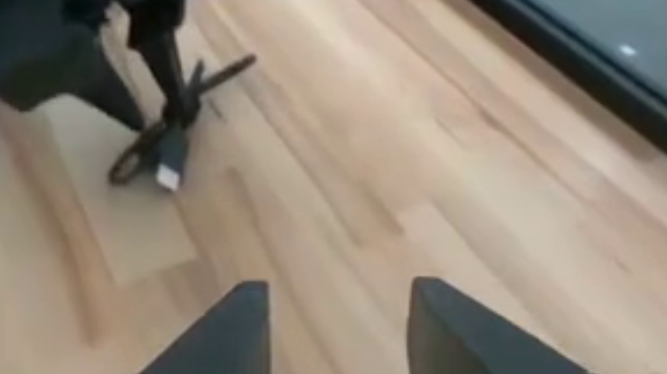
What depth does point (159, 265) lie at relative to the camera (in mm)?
354

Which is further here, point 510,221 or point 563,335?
point 510,221

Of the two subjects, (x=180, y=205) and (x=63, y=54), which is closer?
(x=63, y=54)

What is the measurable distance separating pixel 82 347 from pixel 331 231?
0.423 feet

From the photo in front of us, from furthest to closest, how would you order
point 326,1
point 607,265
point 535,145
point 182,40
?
point 326,1 > point 182,40 > point 535,145 > point 607,265

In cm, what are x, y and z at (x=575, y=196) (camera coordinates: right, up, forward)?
(12.2, -0.5, 39.6)

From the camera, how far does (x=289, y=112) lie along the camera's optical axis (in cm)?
43.9

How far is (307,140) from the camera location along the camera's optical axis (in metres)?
0.42

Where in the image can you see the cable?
(166, 133)

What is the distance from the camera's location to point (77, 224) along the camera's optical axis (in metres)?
0.37

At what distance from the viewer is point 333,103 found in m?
0.45

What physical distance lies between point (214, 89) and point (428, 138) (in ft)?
0.43

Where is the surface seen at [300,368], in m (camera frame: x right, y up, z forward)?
(-0.014, -0.076, 0.317)

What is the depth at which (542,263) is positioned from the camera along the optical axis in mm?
363

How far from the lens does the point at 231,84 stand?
1.503 ft

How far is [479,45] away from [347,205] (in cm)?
17.1

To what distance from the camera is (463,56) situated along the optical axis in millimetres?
483

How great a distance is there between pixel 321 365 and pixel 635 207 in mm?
184
